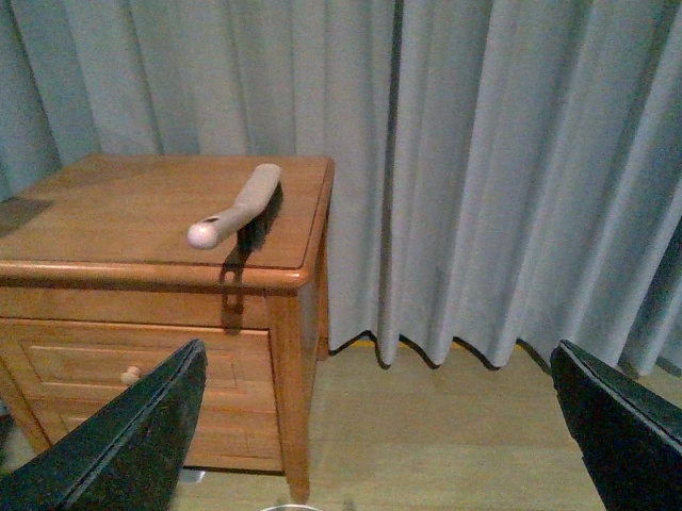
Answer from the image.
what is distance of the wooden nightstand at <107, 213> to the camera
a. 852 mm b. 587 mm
b
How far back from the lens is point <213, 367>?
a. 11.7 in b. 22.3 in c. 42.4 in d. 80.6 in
b
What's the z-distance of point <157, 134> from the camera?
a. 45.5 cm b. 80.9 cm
b
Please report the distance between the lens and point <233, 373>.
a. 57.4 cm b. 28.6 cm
a
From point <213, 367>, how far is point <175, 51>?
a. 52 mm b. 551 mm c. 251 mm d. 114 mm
b
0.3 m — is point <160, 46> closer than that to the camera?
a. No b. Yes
a
